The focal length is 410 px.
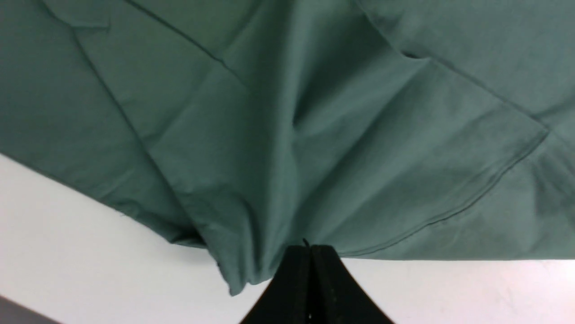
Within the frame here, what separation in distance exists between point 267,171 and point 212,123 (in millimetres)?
50

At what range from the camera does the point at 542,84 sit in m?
0.276

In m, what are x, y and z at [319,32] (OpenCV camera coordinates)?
(0.015, -0.091, 0.270)

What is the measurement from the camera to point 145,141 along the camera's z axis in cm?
27.7

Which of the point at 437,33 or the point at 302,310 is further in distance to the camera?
the point at 437,33

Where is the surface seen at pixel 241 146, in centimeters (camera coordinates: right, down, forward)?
(-3.6, -1.5, 27.1)

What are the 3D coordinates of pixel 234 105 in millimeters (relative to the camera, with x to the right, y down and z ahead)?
(-41, -43, 273)

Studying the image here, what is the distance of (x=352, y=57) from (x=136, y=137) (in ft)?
0.510

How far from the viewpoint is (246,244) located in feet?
0.858

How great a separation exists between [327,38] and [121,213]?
0.186 m

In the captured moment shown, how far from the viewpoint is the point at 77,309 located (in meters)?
0.295

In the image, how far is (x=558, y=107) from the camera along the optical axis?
27.8 centimetres

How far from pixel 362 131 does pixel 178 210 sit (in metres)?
0.139

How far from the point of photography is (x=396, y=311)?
0.967 ft

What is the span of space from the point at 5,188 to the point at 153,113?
0.119 metres

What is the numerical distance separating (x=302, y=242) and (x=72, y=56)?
198mm

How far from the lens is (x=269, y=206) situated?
0.265 meters

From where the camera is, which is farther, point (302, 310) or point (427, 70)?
point (427, 70)

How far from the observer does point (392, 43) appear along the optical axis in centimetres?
27.4

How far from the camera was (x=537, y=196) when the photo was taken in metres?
0.284
